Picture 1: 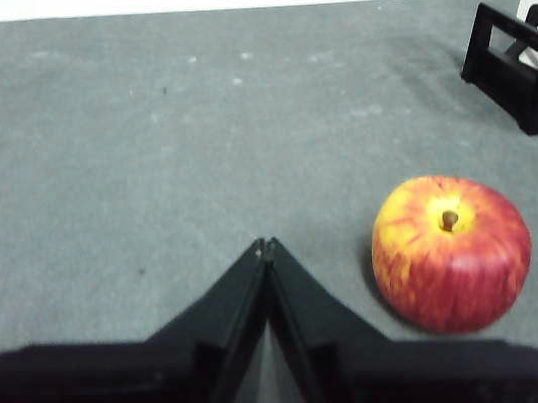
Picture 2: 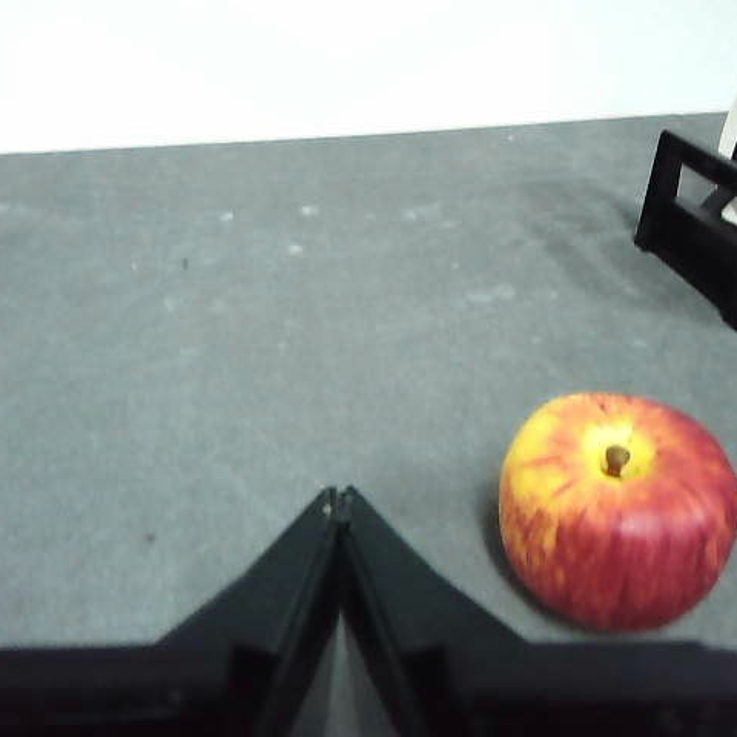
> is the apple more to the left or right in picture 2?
right
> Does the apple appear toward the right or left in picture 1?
right
